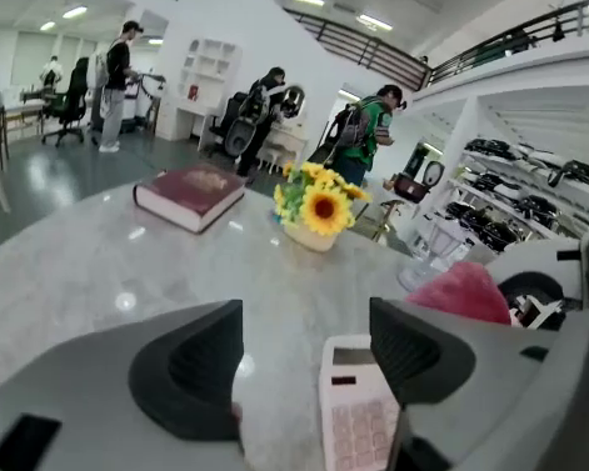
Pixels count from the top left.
Prompt: Estimate the true distance between the dark red book seen at (188,198) and the cloth seen at (462,291). No need to be exact.
Response: 0.4 meters.

Prompt: From where this photo was taken, how far away is the cloth seen at (462,291)? No need to be exact.
Response: 0.1 meters.

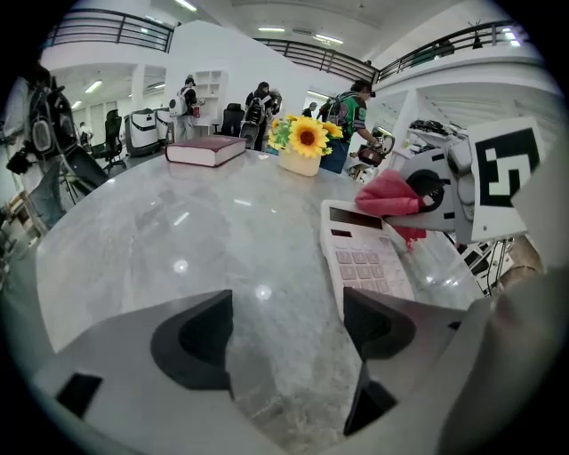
Prompt: Estimate the true distance between the spot at (309,336) and the spot at (304,169). No need to be exact.
Response: 0.4 meters.

